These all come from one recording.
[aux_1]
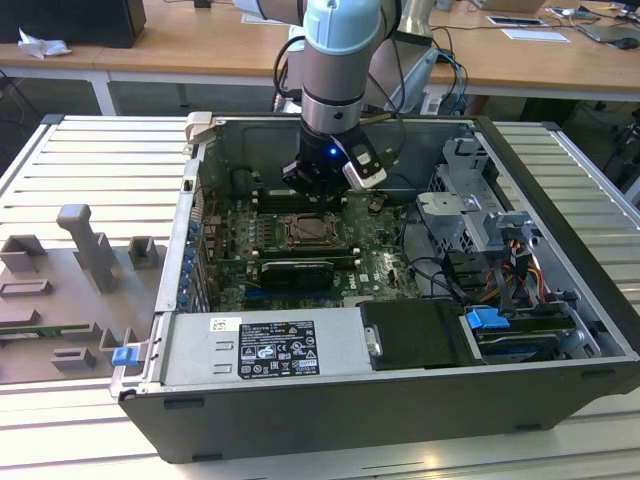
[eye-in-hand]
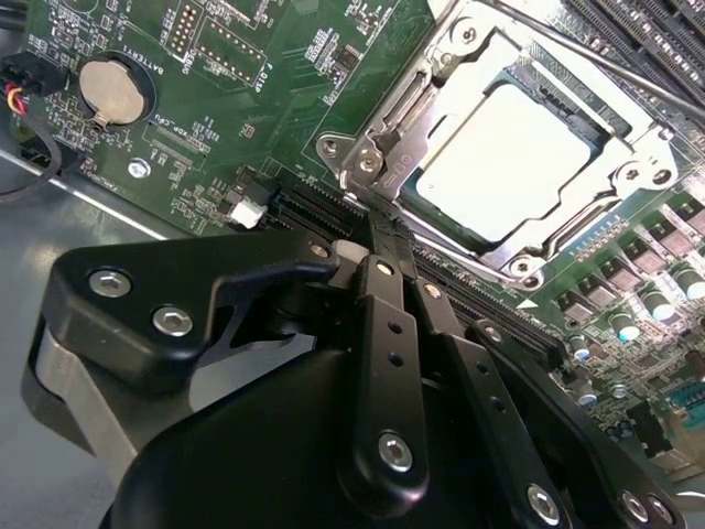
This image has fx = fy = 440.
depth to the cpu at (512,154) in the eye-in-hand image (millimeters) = 134
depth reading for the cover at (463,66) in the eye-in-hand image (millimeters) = 121
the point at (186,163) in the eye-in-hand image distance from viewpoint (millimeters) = 153
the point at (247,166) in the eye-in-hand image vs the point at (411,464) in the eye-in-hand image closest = point at (411,464) in the eye-in-hand image
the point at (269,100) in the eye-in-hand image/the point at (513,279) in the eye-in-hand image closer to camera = point at (269,100) in the eye-in-hand image
